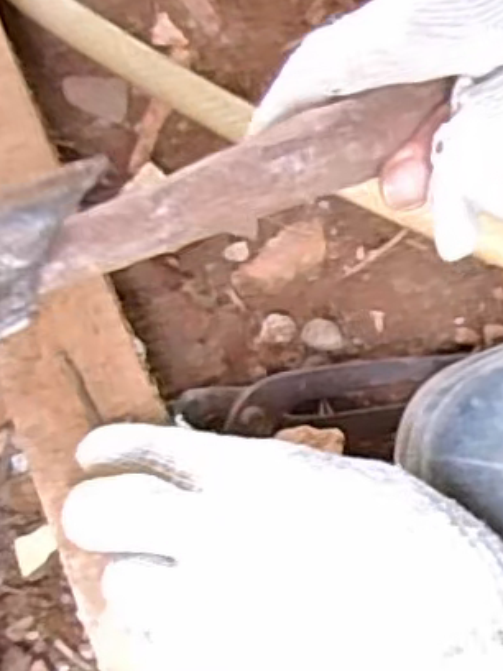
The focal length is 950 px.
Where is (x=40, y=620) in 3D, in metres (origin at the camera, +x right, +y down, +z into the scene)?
(-0.086, 0.116, 0.379)

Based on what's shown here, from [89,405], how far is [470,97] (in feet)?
0.609

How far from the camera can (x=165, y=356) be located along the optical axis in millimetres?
416

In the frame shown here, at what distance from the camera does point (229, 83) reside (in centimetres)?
49.5

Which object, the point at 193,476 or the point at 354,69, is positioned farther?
the point at 193,476

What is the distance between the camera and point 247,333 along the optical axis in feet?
1.401

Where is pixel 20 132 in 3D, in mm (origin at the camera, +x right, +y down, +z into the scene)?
(-100, -88, 417)

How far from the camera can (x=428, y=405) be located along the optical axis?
1.254ft

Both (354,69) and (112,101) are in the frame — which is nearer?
(354,69)

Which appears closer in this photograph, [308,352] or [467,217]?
[467,217]

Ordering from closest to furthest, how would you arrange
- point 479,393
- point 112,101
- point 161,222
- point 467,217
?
point 161,222 < point 467,217 < point 479,393 < point 112,101

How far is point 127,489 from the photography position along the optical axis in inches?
12.70

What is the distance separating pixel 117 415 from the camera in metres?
0.372

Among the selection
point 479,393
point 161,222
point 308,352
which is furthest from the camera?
point 308,352

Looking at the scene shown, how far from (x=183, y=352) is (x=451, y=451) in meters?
0.125

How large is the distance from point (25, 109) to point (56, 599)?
211mm

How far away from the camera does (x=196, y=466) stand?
330mm

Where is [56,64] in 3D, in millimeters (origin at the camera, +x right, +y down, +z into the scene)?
(-98, -136, 487)

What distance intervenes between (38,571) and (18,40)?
270mm

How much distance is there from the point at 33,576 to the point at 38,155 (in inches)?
7.05

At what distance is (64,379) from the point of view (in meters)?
0.376

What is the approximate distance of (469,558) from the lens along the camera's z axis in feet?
1.006

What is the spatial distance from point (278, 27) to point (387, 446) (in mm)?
240
